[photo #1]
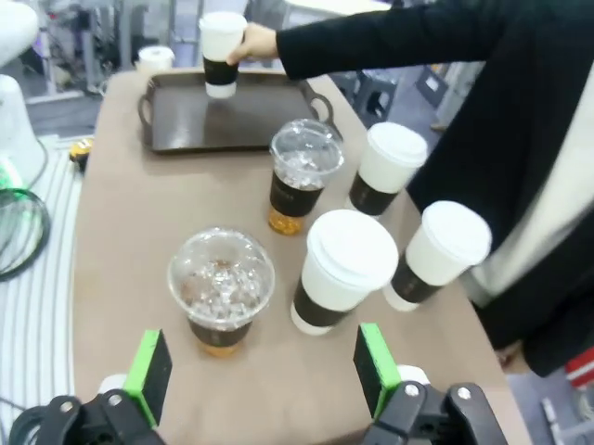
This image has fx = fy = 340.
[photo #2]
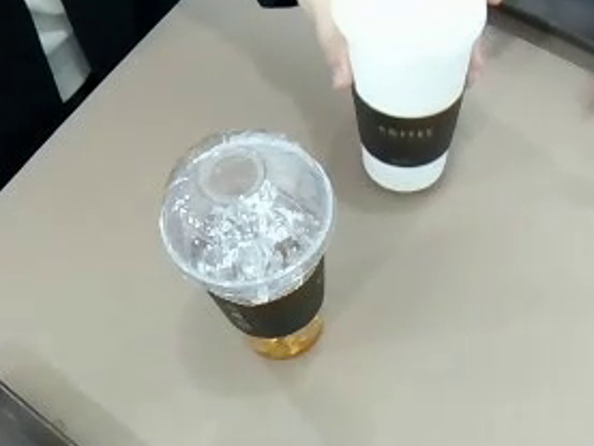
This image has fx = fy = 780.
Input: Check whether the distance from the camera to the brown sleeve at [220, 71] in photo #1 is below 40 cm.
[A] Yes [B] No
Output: B
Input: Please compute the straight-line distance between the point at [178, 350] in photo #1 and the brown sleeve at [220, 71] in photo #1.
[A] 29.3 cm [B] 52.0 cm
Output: B
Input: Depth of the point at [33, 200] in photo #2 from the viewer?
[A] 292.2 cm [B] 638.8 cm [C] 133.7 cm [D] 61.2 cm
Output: D
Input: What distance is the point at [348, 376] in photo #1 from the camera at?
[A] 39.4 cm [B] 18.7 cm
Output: A
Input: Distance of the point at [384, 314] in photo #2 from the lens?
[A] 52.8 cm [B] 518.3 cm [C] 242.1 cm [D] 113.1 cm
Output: A
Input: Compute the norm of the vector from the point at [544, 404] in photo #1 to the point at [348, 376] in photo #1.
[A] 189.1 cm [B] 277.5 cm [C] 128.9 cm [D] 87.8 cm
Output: A
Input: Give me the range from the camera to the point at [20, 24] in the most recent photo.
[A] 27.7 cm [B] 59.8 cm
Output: B
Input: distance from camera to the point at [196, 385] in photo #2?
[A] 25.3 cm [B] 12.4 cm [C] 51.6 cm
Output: C
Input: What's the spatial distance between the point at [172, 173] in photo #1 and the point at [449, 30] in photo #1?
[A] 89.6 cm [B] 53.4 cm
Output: B
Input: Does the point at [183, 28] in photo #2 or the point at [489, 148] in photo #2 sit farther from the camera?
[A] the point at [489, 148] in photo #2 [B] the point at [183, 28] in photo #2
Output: B
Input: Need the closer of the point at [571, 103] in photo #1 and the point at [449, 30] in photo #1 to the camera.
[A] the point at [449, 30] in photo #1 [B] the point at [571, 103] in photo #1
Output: B
